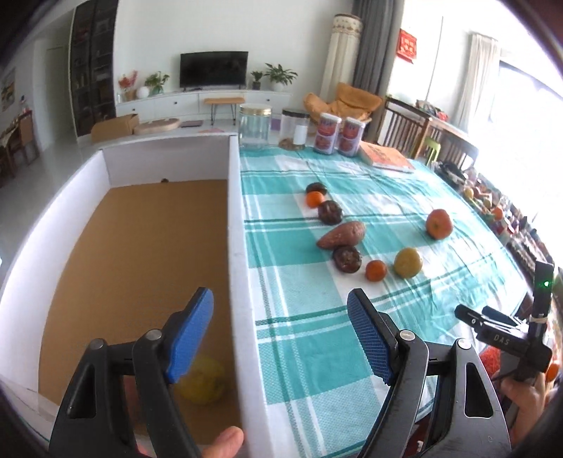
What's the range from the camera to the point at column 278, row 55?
~213.8 cm

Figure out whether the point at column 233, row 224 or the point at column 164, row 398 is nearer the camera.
the point at column 164, row 398

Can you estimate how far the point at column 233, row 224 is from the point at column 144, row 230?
~20.1 cm

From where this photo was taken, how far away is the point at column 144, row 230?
~30.2 cm

